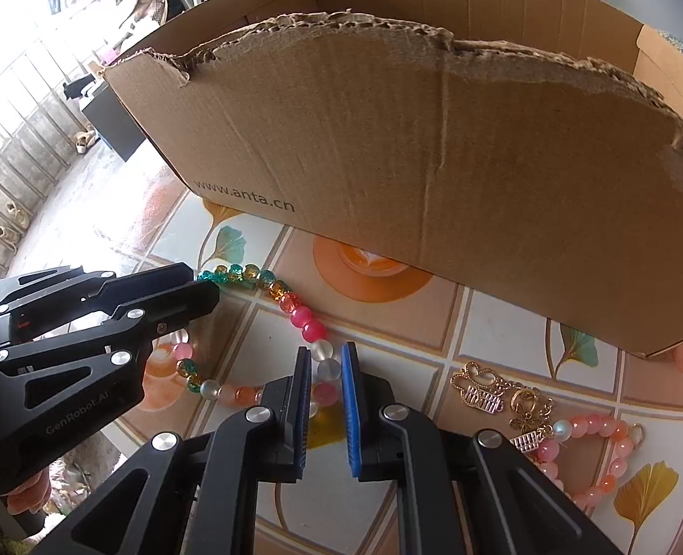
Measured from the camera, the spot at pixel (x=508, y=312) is 12.8 centimetres away.
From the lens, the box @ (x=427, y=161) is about 8.0 centimetres away.
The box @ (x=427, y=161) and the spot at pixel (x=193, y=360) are 13.9 centimetres apart.
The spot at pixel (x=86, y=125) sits 146.8 centimetres from the camera.
